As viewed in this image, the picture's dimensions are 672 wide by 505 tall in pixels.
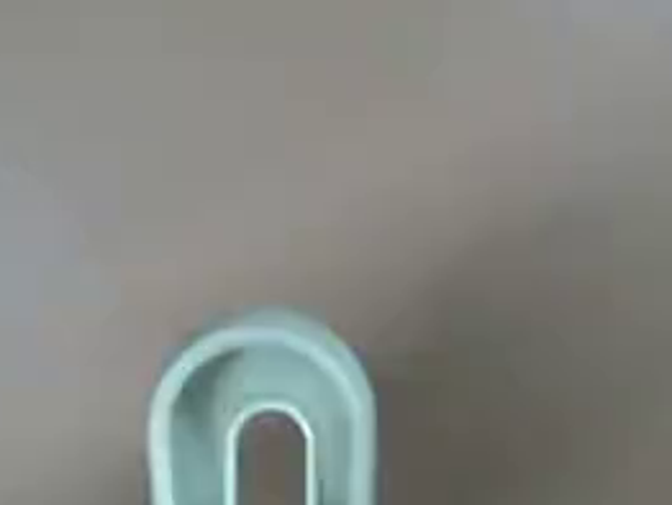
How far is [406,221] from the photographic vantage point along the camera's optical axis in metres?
0.470

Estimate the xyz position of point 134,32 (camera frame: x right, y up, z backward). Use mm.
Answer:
(-90, 99, -449)

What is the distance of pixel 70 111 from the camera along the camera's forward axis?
44.2 centimetres

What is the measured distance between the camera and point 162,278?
1.464ft

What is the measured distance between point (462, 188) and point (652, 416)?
0.486 feet

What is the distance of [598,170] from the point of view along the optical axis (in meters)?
0.490

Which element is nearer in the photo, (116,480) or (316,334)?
(316,334)

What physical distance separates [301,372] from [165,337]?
320 mm

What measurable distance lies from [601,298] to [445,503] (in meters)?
0.126

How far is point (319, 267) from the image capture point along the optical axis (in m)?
0.461

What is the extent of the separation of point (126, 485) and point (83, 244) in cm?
10.9

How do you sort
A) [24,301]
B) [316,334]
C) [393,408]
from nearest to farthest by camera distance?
[316,334] → [24,301] → [393,408]

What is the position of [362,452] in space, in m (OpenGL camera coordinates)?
(0.004, -0.027, -0.133)

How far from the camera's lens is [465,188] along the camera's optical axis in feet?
1.563

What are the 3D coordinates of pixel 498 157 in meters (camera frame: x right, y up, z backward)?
(0.078, 0.045, -0.480)

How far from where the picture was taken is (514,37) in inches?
19.09

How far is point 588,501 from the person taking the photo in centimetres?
48.2

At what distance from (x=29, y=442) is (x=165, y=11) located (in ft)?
0.660

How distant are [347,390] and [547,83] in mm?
383

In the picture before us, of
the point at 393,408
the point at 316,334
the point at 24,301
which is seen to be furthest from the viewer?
the point at 393,408

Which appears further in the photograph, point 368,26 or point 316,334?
point 368,26

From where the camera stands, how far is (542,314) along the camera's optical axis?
1.578ft

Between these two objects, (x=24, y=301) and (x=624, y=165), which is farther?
(x=624, y=165)
